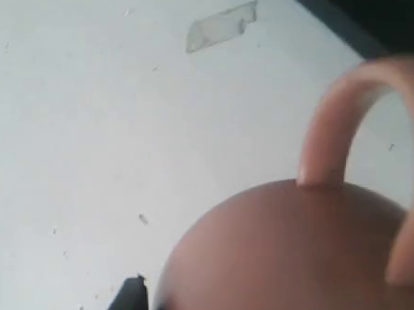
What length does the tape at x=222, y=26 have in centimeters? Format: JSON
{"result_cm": 4.8}
